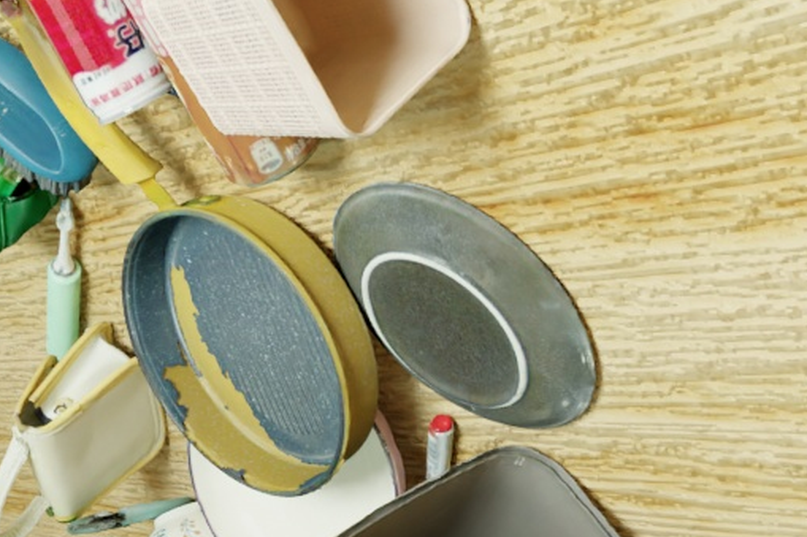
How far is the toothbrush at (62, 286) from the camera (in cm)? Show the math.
Edge pixels: (67, 194), (63, 356)
True span parallel to the image plane ≈ 12.5 cm
Apparent span = sqrt((67 - 63)^2 + (356 - 194)^2) = 162 px
Focal length ≈ 1450 px
Depth = focal length * true span / apparent span = 1450 * 12.5 / 162 = 111.9 cm
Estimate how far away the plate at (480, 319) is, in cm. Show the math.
Edge pixels: (352, 193), (577, 418)
True span parallel to the image plane ≈ 17.8 cm
Apparent span = sqrt((577 - 352)^2 + (418 - 193)^2) = 318 px
Depth = focal length * true span / apparent span = 1450 * 17.8 / 318 = 81.2 cm
